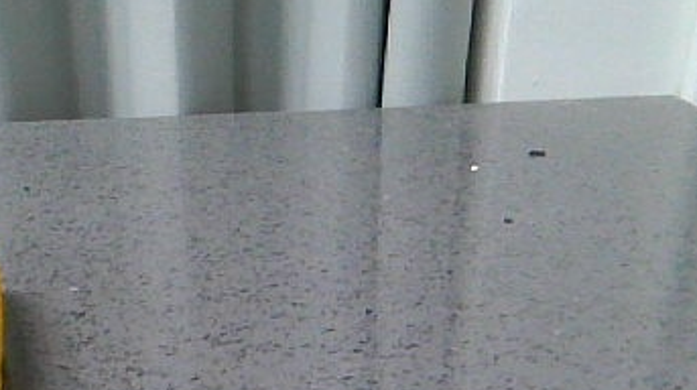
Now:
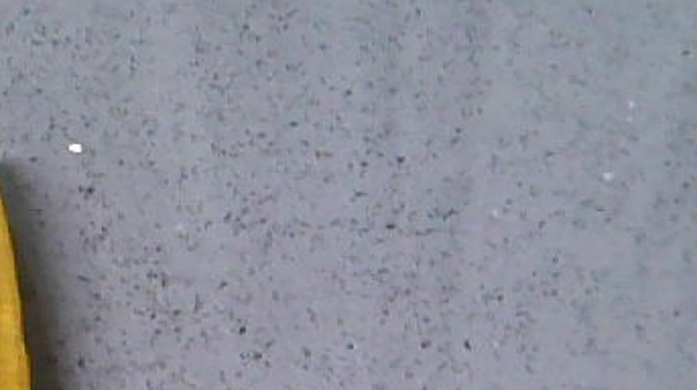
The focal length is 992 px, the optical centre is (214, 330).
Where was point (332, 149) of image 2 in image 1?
[307, 302]
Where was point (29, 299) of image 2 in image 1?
[9, 378]
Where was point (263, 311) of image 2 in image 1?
out of view
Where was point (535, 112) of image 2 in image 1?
[491, 291]
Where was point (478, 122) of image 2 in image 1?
[440, 294]
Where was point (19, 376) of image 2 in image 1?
out of view
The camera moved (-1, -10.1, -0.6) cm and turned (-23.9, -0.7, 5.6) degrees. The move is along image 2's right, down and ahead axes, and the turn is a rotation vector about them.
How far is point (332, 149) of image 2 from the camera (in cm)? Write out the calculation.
Same point in image 1: (307, 302)
Lens distortion: small
With the camera's turn undone = (307, 302) rotated by (23.9, 0.7, -5.6) degrees = (305, -154)
Shift in y = -154 - 149 = -303 px
Pixels from centre = -154 - 330 = -484 px
Depth = (focal length * move down - pixels from centre * move ahead) / shift = (992 * (-10.1) - (-484) * (-0.6)) / (-303) = (-10019.2 - 290.4) / (-303) = -10309.6 / (-303) = 34.0 cm
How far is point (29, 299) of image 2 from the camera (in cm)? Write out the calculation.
Same point in image 1: (9, 378)
Lens distortion: small
With the camera's turn undone = (9, 378) rotated by (23.9, 0.7, -5.6) degrees = (-7, -31)
Shift in y = -31 - 299 = -330 px
Pixels from centre = -31 - 330 = -361 px
Depth = (focal length * move down - pixels from centre * move ahead) / shift = (992 * (-10.1) - (-361) * (-0.6)) / (-330) = (-10019.2 - 216.6) / (-330) = -10235.8 / (-330) = 31.0 cm
